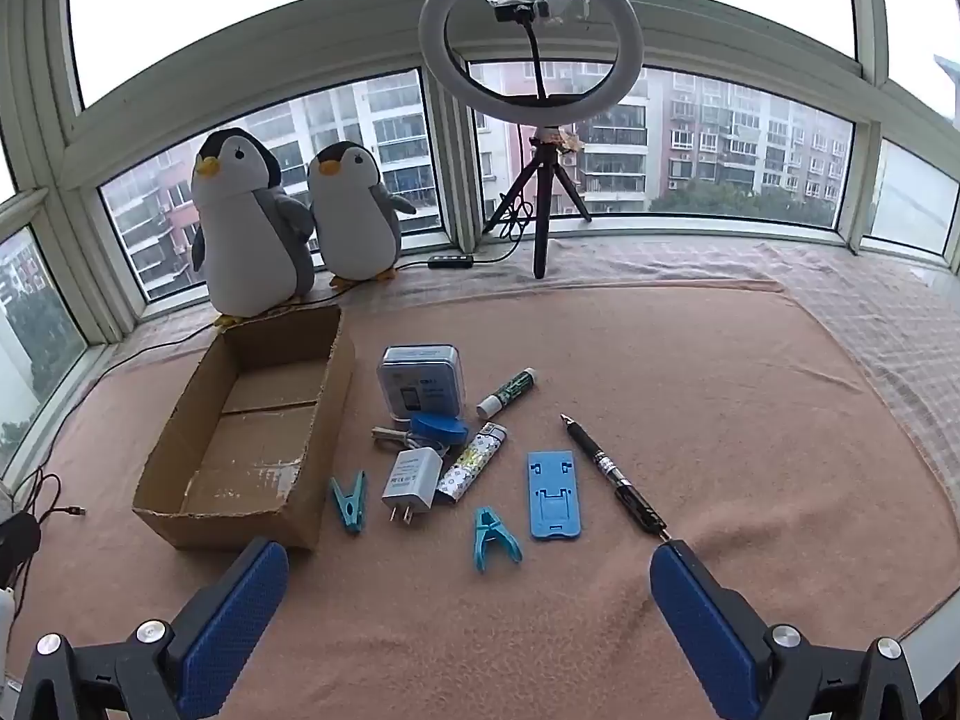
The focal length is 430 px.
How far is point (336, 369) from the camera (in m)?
0.393
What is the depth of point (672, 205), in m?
0.680
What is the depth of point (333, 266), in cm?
59.9
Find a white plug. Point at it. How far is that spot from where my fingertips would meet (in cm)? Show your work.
Where the fingertips would meet: pixel (470, 534), depth ≈ 12.9 cm
White plug: pixel (417, 469), depth ≈ 32.5 cm
Ahead = object depth − fingertip depth = 32.5 − 12.9 = 19.6 cm
Right of the fingertips ≈ -3.9 cm
Down from the fingertips ≈ 0.4 cm
Total distance = √(ahead² + right² + down²) = √(19.6² + (-3.9)² + 0.4²) = 20.0 cm
